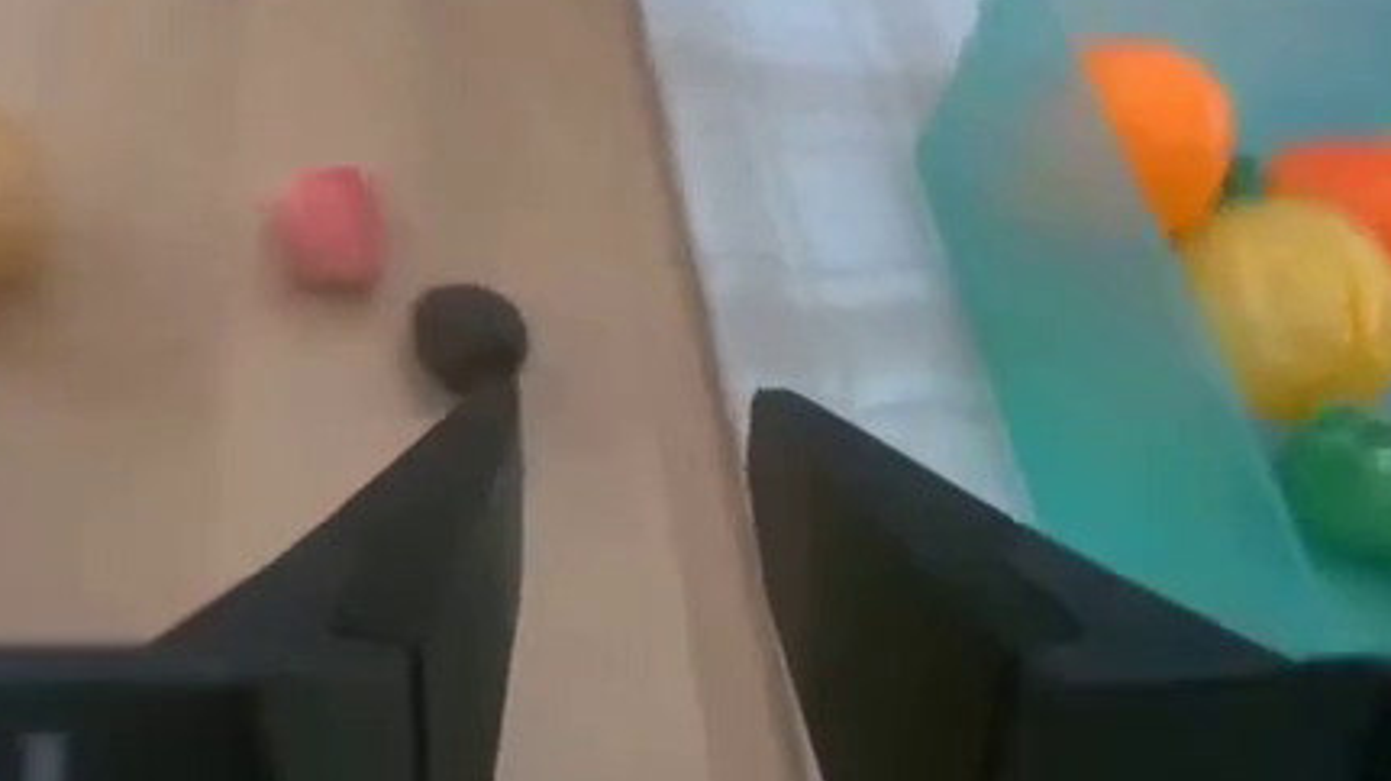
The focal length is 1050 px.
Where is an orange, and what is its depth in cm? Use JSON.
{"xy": [1163, 95], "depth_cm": 24.8}
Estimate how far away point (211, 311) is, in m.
0.238
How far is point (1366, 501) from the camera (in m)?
0.233
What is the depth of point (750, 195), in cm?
27.0
